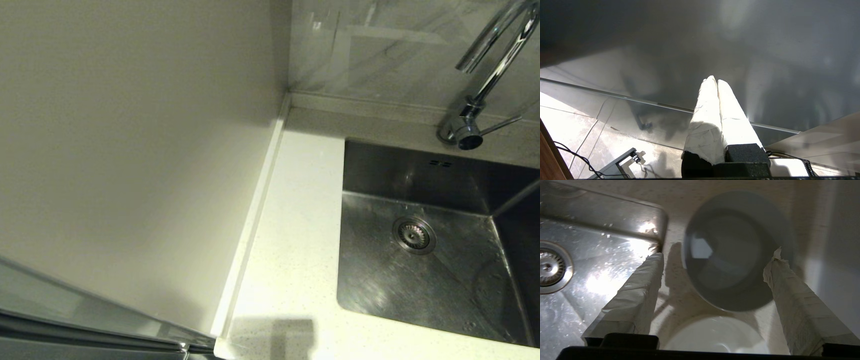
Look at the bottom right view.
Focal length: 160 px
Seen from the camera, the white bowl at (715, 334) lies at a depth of 215 millimeters.
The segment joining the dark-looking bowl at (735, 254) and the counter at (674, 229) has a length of 86 millimeters.
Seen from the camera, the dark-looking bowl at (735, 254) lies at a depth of 217 millimeters.
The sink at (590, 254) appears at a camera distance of 360 millimeters.
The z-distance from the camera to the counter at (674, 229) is 203 millimeters.
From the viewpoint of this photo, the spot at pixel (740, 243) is 216 millimeters away.
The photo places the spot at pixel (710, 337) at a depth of 215 millimeters.
